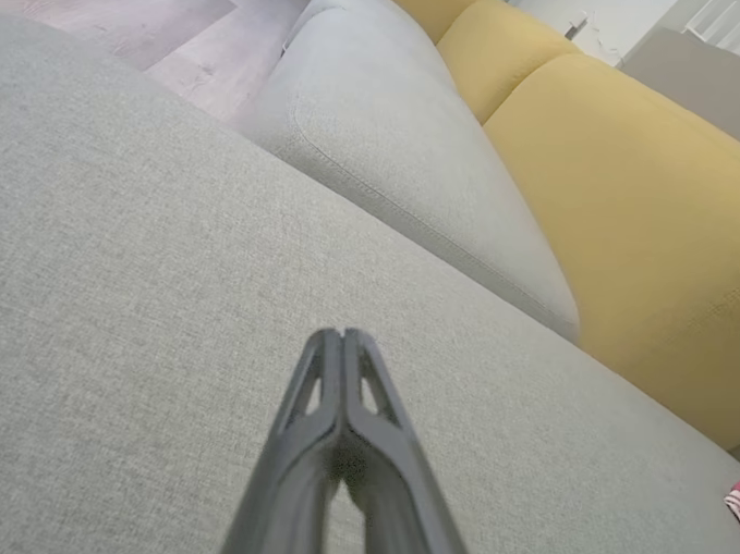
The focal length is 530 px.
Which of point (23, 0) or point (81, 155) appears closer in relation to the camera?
point (81, 155)

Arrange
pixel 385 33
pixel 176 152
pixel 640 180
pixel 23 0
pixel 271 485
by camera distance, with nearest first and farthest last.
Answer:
1. pixel 271 485
2. pixel 176 152
3. pixel 640 180
4. pixel 23 0
5. pixel 385 33

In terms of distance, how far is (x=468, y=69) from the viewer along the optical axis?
2.087m

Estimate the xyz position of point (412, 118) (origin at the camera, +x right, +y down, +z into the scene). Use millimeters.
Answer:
(68, -259, 887)

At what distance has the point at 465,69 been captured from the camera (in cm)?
210.9

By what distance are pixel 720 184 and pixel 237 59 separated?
1452mm

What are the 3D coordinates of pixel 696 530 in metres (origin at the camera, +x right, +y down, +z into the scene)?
(0.251, 0.196, 0.409)

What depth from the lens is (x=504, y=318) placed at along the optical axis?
493mm

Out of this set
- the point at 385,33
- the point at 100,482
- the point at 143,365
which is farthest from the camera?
the point at 385,33

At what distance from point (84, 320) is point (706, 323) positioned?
795 millimetres

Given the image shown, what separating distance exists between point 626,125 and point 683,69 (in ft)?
2.150

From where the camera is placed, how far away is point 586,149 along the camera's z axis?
116.7 cm

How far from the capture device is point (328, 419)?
7.8 cm

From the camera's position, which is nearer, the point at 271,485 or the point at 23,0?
the point at 271,485

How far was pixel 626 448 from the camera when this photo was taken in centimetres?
43.2

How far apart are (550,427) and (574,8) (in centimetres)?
252.6

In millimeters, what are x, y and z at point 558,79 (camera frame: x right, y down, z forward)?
(501, -526, 1468)

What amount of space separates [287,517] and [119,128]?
32.4 centimetres

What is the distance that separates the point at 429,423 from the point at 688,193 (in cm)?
77.5

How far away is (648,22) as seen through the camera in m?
1.841

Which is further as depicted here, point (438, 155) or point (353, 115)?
point (438, 155)

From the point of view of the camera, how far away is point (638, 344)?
79.8 cm

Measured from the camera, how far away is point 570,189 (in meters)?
1.133
